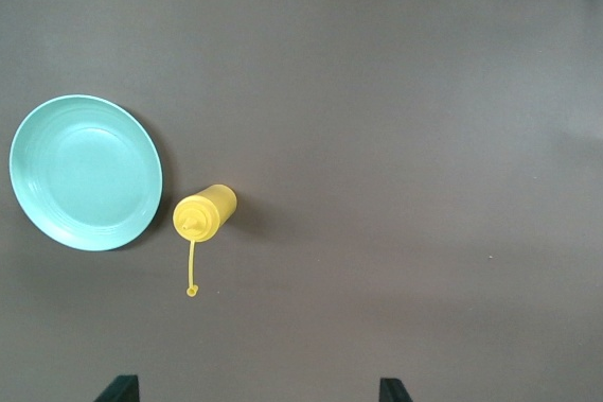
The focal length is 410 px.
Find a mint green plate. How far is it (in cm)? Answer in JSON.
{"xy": [86, 172], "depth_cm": 54.4}
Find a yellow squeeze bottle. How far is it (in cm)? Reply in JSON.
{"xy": [204, 211], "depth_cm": 40.4}
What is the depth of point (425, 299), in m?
0.577
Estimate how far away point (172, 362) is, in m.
0.611
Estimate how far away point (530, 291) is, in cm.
57.0
